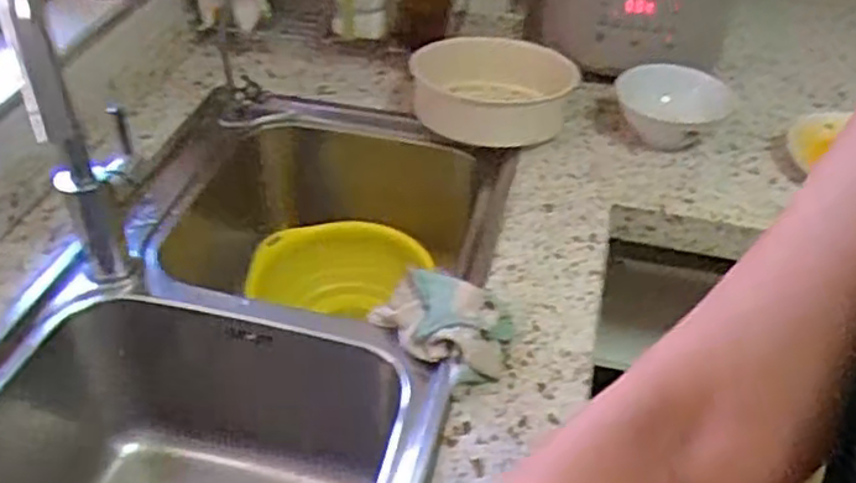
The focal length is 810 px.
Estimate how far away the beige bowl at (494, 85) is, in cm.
97.1
